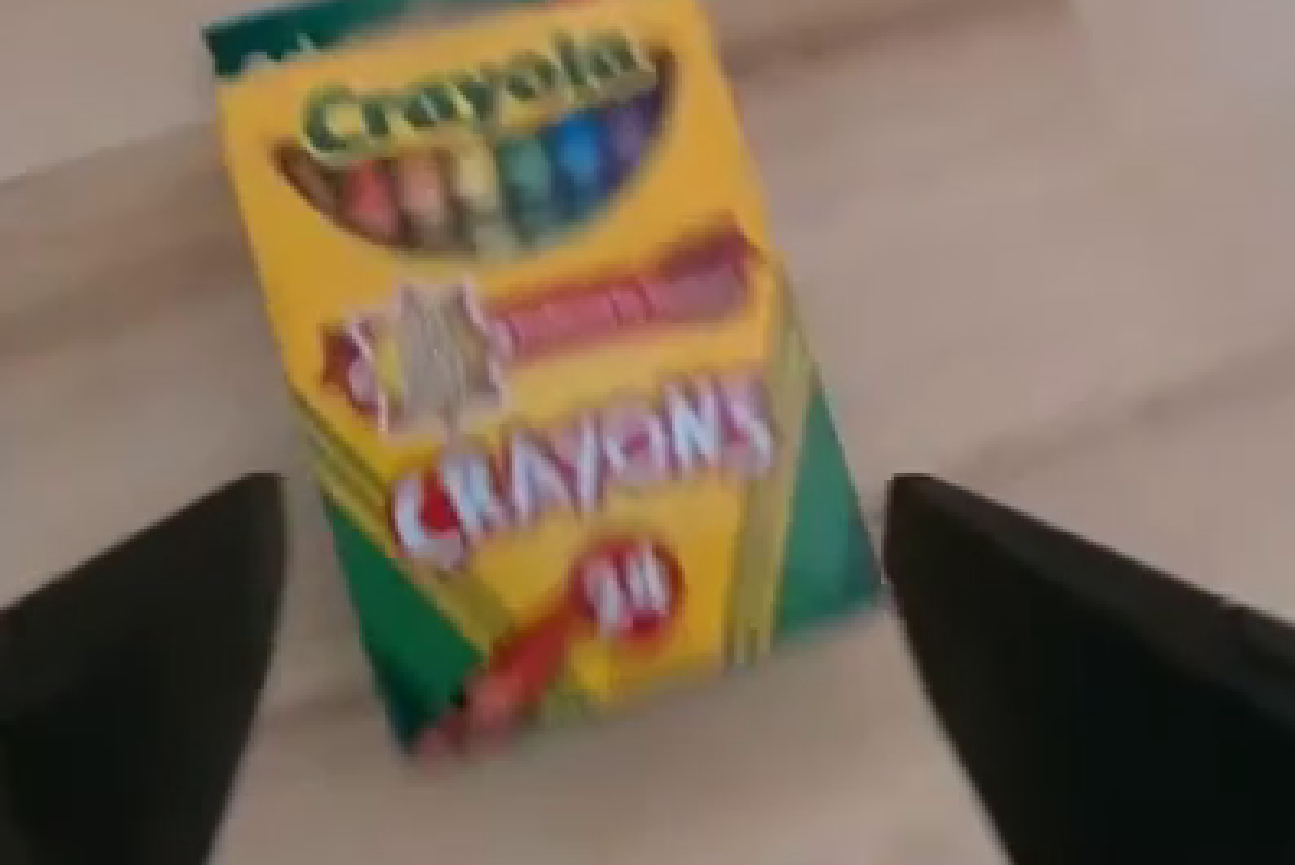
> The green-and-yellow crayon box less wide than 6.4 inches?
yes
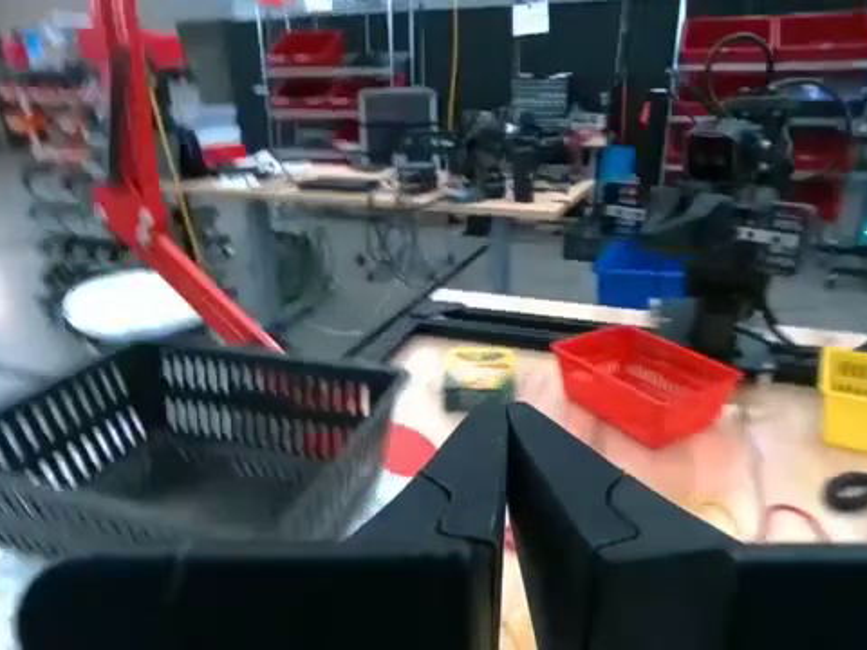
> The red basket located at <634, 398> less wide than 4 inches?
no
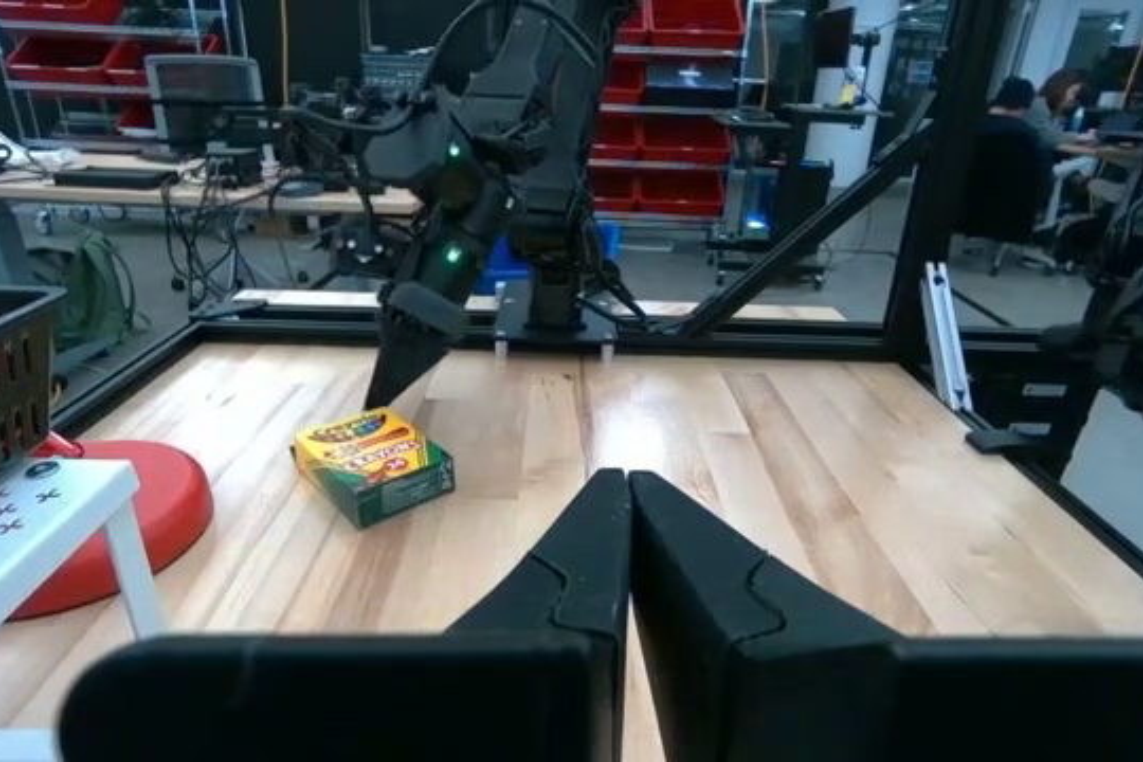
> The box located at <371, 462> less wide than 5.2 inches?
yes
